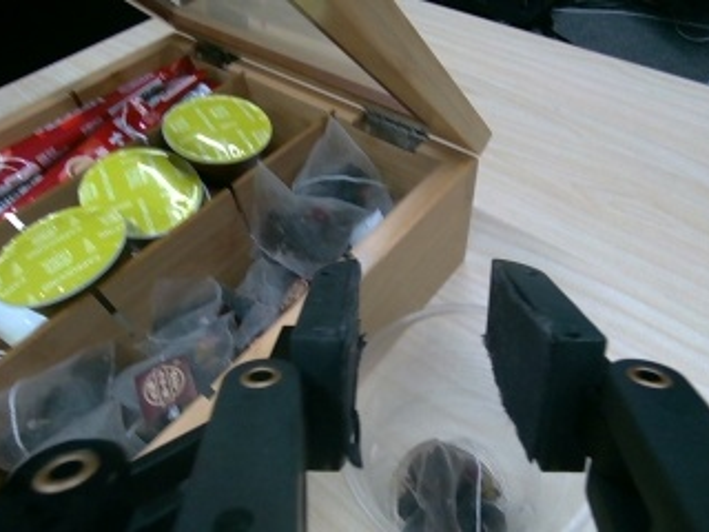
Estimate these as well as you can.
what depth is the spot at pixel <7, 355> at 174mm.
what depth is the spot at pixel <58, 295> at 180mm.
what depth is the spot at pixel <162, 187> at 234mm.
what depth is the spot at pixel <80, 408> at 179mm.
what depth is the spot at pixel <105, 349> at 199mm.
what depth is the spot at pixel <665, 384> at 64mm.
